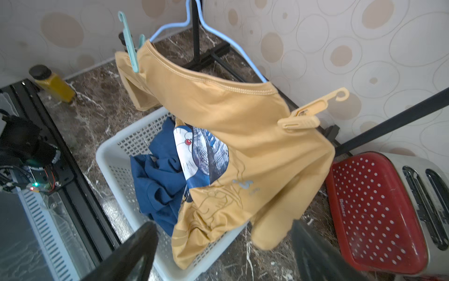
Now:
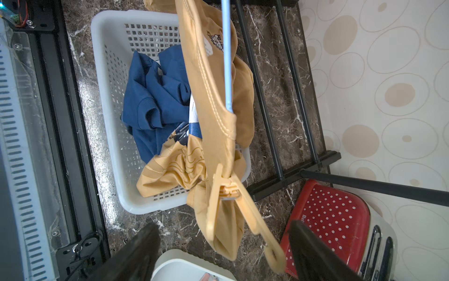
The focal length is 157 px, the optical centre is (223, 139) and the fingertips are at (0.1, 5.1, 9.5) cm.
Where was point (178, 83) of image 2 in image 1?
[167, 159]
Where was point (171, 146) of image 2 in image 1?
[182, 208]
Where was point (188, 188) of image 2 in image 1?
[217, 238]
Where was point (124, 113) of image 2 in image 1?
[140, 206]
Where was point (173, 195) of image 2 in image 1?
[208, 251]
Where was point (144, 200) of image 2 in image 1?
[186, 271]
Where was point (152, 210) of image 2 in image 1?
[196, 276]
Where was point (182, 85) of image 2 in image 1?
[170, 159]
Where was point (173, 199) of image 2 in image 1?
[209, 255]
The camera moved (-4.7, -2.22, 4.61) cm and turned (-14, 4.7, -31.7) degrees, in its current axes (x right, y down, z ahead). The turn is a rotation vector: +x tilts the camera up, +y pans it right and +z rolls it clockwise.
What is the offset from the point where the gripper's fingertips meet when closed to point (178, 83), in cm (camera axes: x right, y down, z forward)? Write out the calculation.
Same point in image 1: (167, 159)
Lens distortion: small
Without the rotation = (167, 159) rotated by (14, -4.7, 31.7) degrees = (160, 84)
Disparity in x = 160 - 178 = -18 px
Pixels from centre = 160 - 223 = -63 px
Depth = (focal length · move right - pixels from centre · move ahead) / disparity = (157 · (-4.7) - (-63) · 4.61) / (-18) = (-737.9 - (-290.43)) / (-18) = -447.47 / (-18) = 24.9 cm
Right of the camera ≈ -7.2 cm
Down from the camera ≈ -8.4 cm
Offset = (right, down, depth) - fingertips = (-7.2, -8.4, 24.9) - (0.1, 5.1, 9.5) = (-7.3, -13.5, 15.4) cm
Would the fingertips close on that exact spot? no
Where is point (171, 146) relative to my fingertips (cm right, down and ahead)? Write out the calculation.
Same point in image 1: (182, 208)
Lens distortion: small, but non-square pixels can throw off triangulation
Estimated depth ≈ 26.0 cm
Right of the camera = (x - centre x) · depth / focal length = (171 - 223) · 26.0 / 157 = -8.6 cm
Down from the camera = (y - centre y) · depth / focal length = (146 - 139) · 26.0 / 157 = 1.2 cm
Offset = (right, down, depth) - fingertips = (-8.6, 1.2, 26.0) - (0.1, 5.1, 9.5) = (-8.7, -3.9, 16.5) cm
Would the fingertips close on that exact spot? no
